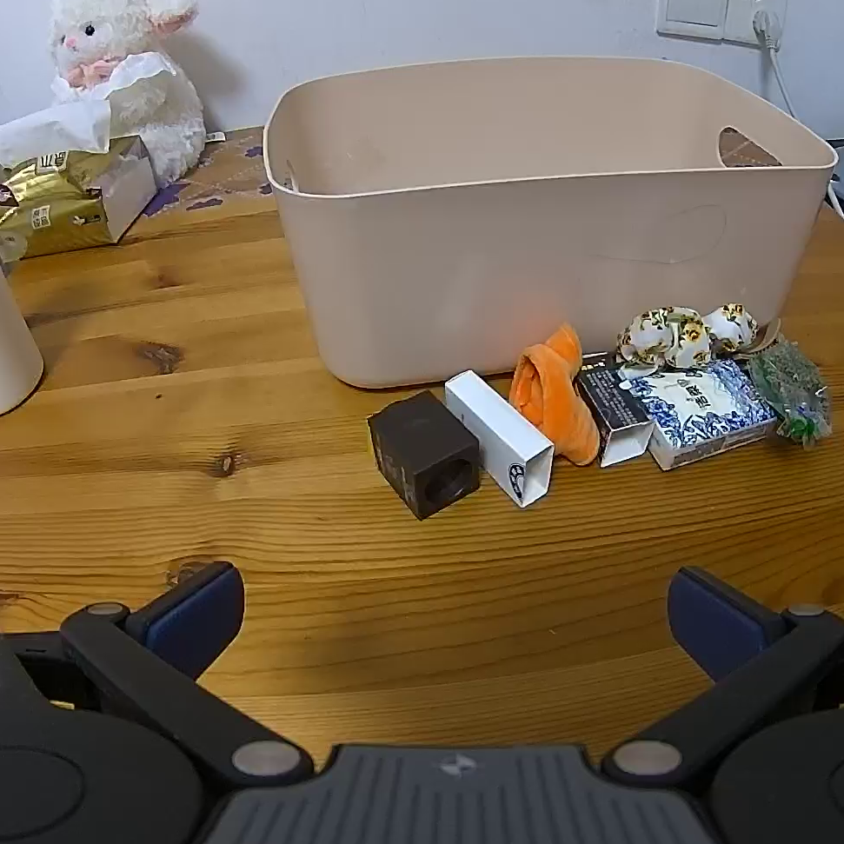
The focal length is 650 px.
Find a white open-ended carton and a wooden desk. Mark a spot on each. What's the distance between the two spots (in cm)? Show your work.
White open-ended carton: pixel (499, 436), depth ≈ 27.1 cm
Wooden desk: pixel (127, 455), depth ≈ 30.9 cm
Difference in the image plane ≈ 19.2 cm
Depth difference = 30.9 - 27.1 = 3.8 cm
Straight-line distance = √(difference in the image plane² + depth difference²) = √(19.2² + 3.8²) = 19.6 cm
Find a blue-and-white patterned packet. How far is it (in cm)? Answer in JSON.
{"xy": [704, 413], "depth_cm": 28.8}
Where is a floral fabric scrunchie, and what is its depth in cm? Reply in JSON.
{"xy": [687, 333], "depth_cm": 29.0}
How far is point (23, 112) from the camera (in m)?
0.57
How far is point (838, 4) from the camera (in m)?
0.60
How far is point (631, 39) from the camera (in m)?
0.63
